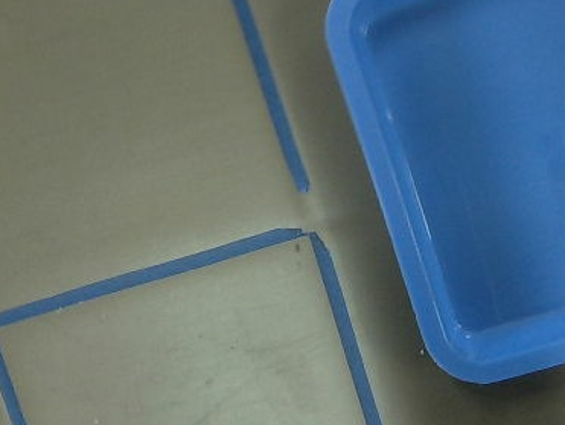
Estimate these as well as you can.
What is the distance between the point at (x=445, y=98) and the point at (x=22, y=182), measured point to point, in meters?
0.293 meters
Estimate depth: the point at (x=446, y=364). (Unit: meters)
0.428 meters
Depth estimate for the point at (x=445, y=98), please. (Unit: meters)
0.454 meters
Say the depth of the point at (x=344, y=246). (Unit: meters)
0.475 meters
